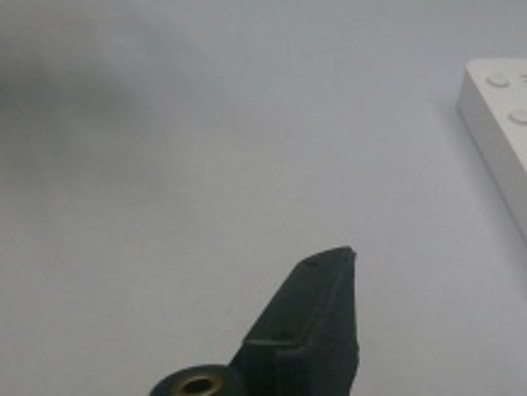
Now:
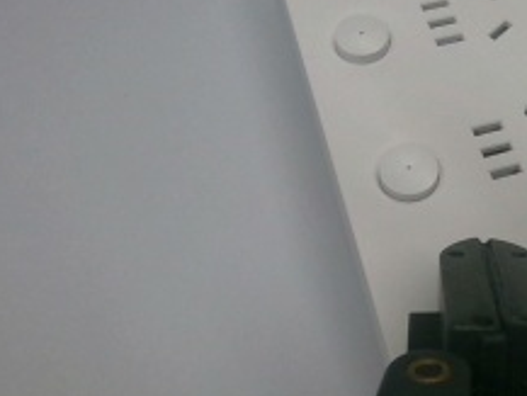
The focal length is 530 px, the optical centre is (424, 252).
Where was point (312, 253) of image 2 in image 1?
[487, 207]
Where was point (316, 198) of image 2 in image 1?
[486, 187]
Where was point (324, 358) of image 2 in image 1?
[499, 245]
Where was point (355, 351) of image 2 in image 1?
[514, 245]
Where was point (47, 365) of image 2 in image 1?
[365, 230]
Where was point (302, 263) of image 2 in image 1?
[483, 210]
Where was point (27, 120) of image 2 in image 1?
[339, 140]
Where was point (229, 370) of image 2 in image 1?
[454, 244]
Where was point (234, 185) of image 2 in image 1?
[445, 178]
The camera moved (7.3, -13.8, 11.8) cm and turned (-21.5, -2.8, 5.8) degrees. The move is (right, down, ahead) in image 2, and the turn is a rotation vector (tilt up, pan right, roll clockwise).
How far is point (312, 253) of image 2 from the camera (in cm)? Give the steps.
Match in image 1: (487, 207)
Lens distortion: small
Corrected for the turn = (487, 207) rotated by (21.5, 2.8, -5.8) degrees = (506, -20)
Disparity in y = -20 − 253 = -273 px
Pixels from centre = -20 − 252 = -272 px
Depth = (focal length × move down − pixels from centre × move ahead) ÷ disparity = (530 × (-13.8) − (-272) × 11.8) ÷ (-273) = (-7314 − (-3209.6)) ÷ (-273) = -4104.4 ÷ (-273) = 15.0 cm
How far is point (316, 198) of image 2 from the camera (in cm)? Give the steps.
Match in image 1: (486, 187)
Lens distortion: small
Corrected for the turn = (486, 187) rotated by (21.5, 2.8, -5.8) degrees = (504, -45)
Disparity in y = -45 − 198 = -243 px
Pixels from centre = -45 − 252 = -297 px
Depth = (focal length × move down − pixels from centre × move ahead) ÷ disparity = (530 × (-13.8) − (-297) × 11.8) ÷ (-243) = (-7314 − (-3504.6)) ÷ (-243) = -3809.4 ÷ (-243) = 15.7 cm
